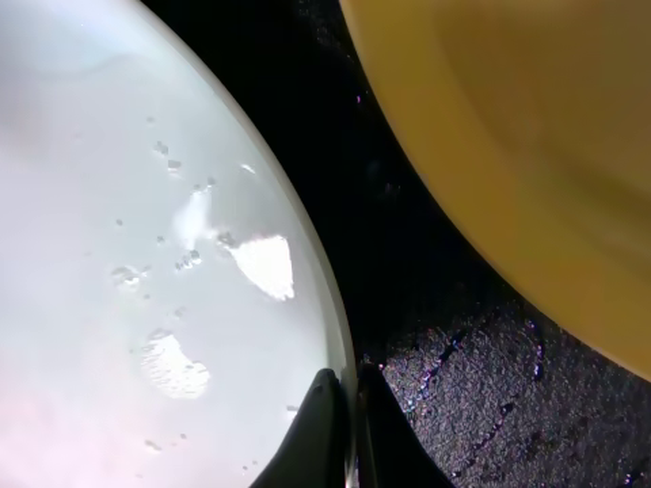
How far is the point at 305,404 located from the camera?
0.077 meters

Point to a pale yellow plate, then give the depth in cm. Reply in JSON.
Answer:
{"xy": [586, 148], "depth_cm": 8.3}

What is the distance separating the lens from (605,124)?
80mm

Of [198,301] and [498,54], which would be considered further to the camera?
[198,301]

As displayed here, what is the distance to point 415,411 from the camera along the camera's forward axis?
10.9 cm

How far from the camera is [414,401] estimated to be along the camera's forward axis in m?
0.108

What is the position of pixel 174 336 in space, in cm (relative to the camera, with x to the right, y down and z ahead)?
(-3.6, 2.2, 10.6)

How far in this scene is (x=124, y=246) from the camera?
10.1cm

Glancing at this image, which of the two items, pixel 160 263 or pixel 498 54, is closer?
pixel 498 54

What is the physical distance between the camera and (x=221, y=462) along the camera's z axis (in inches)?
4.57

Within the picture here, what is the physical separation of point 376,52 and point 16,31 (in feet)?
0.236

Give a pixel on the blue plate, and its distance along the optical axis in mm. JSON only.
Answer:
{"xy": [179, 258], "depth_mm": 99}

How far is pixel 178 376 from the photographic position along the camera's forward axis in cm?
11.0

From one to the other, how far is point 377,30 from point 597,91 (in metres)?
0.042

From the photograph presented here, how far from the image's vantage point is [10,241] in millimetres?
107

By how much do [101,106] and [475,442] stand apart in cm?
11.6

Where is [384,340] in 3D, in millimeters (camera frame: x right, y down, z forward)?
(14, 22, 101)

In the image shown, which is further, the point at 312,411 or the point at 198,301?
the point at 198,301

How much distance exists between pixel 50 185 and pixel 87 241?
0.015 m
